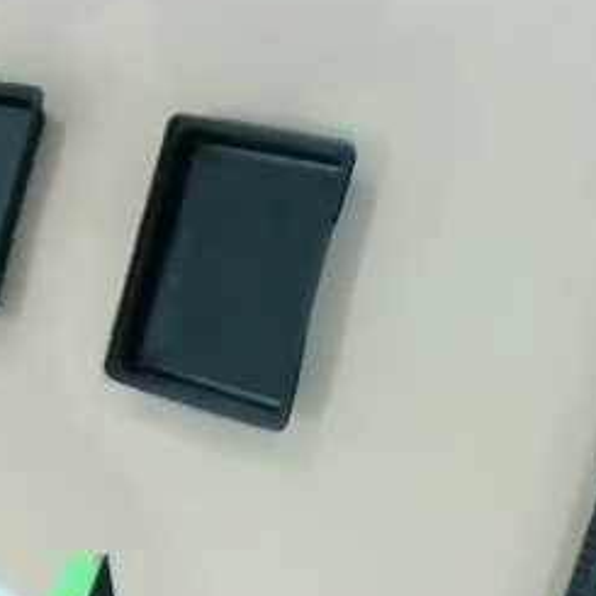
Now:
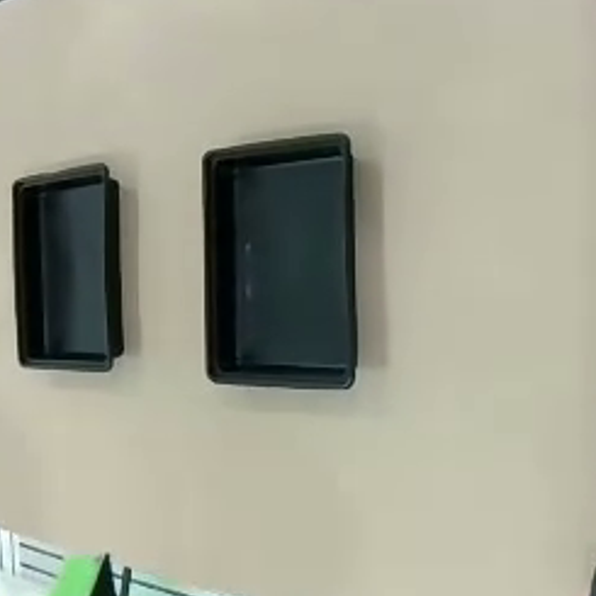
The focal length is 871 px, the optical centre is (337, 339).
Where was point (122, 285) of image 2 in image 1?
[20, 234]
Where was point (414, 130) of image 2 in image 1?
[429, 164]
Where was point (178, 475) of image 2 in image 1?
[30, 469]
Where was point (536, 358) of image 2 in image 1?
[500, 452]
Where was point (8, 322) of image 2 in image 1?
out of view
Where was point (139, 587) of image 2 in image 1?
out of view
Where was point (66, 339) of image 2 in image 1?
out of view
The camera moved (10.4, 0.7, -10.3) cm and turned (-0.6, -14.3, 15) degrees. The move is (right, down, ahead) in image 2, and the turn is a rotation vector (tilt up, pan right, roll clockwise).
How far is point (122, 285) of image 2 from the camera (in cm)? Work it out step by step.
Match in image 1: (20, 234)
Lens distortion: too large to triangulate
Depth by eye ~ 79.8 cm
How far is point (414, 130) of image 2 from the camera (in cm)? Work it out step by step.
Match in image 1: (429, 164)
Lens distortion: small
Without the rotation = (429, 164) rotated by (0.6, 14.3, -15) degrees = (603, 97)
Shift in x = 603 - 414 = 189 px
Pixels from centre = 603 - 337 = 266 px
Depth = (focal length * move right - pixels from centre * move ahead) / shift = (871 * 10.4 - 266 * (-10.3)) / 189 = (9058.4 - (-2739.8)) / 189 = 11798.2 / 189 = 62.4 cm
